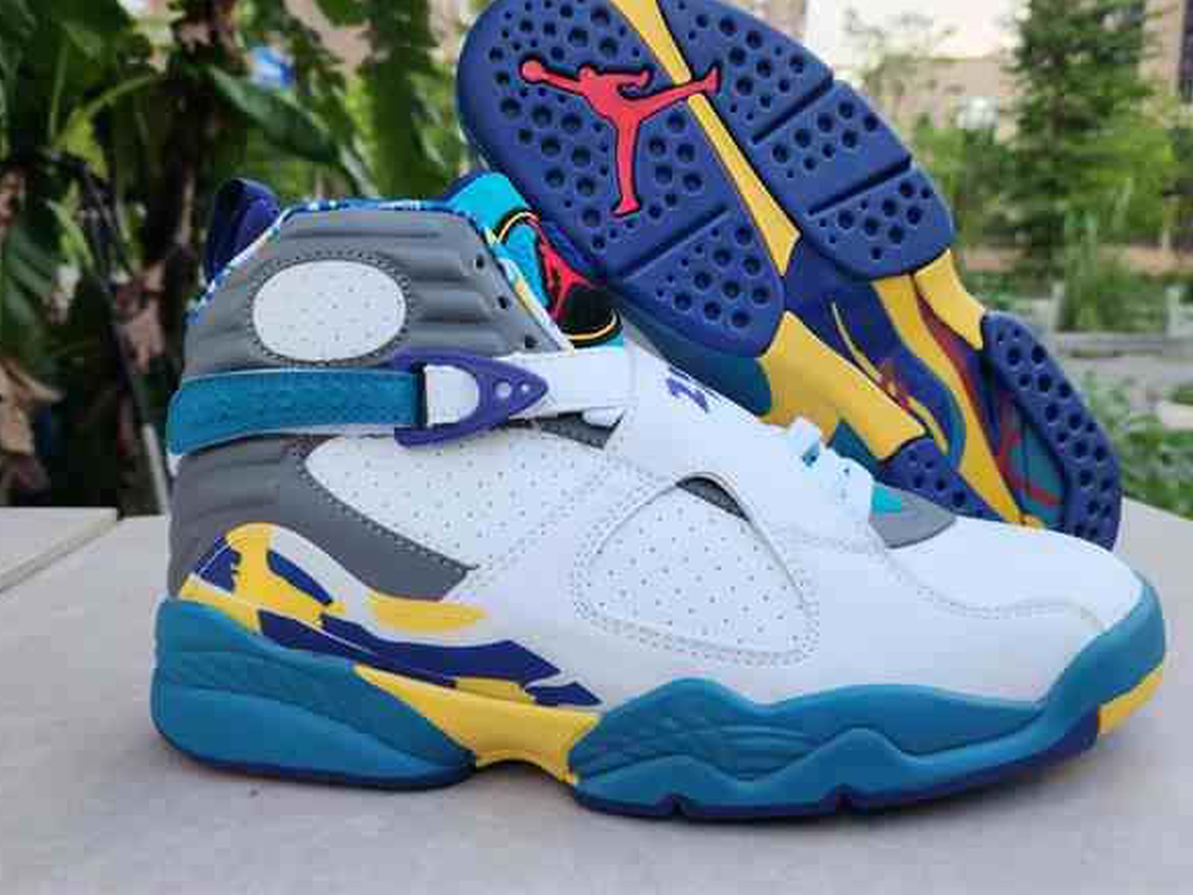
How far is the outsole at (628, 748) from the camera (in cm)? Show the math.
Opposite edges: (151, 685), (1142, 685)
Real size ≈ 30.1 cm
Apparent size = 1142 − 151 = 991 px
Focal length ≈ 880 px
Distance from the camera = focal length × real size / apparent size = 880 × 30.1 / 991 = 26.7 cm
